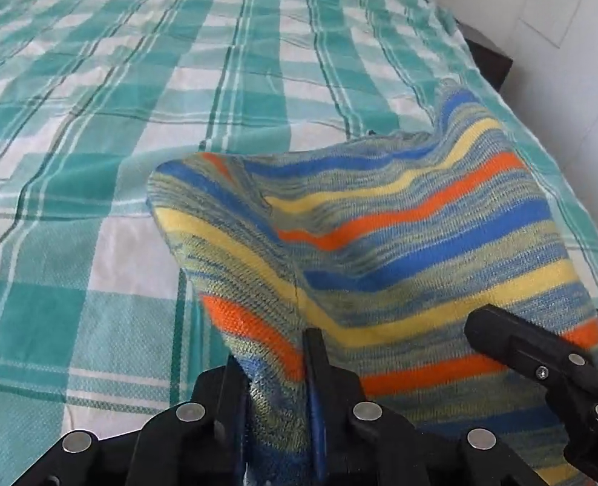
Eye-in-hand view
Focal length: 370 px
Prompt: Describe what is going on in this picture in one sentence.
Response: Black gripper fingers are at a multicoloured striped knitted fabric that sits on a teal and white checked cloth.

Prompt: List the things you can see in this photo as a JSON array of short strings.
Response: ["striped knitted cloth", "checked cloth", "black gripper fingers", "pale wall or panel", "dark object in the background"]

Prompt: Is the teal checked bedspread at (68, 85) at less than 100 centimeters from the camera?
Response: yep

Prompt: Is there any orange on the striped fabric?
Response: Yes, it has orange stripes.

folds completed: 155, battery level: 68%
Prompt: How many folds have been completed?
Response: 155 folds have been completed.

